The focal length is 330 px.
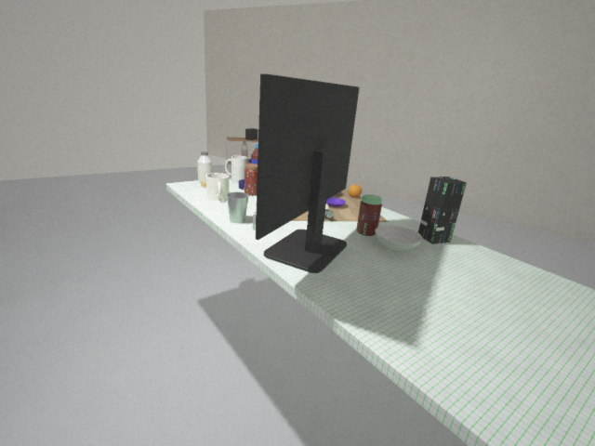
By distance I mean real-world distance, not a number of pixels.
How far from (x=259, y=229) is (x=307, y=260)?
22.5cm

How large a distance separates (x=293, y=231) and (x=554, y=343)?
665 mm

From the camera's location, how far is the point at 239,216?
106.4cm

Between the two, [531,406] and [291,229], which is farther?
[291,229]

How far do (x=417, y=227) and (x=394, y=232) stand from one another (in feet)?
0.558

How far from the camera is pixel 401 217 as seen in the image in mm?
1245

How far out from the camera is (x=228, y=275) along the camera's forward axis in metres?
2.539

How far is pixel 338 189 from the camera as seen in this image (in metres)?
1.036

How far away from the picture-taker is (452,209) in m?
1.011

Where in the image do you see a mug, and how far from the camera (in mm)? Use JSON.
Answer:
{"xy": [237, 167], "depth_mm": 1483}

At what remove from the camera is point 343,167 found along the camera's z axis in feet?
3.368

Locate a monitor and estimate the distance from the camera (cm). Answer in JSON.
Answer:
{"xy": [302, 164], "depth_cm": 77.4}

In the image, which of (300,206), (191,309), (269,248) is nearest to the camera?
(300,206)

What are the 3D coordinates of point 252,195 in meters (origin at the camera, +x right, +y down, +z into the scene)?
(-0.183, -0.111, 1.354)

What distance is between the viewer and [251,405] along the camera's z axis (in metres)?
1.522

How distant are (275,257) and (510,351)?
0.530 metres

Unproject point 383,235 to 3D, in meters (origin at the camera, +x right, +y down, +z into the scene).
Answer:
(0.266, 0.039, 1.033)

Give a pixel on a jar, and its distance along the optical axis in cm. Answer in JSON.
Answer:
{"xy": [369, 215], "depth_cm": 102.9}

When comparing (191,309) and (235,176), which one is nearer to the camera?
(235,176)

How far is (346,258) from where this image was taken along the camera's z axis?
35.56 inches

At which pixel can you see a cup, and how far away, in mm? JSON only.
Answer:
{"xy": [237, 206], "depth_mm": 1045}
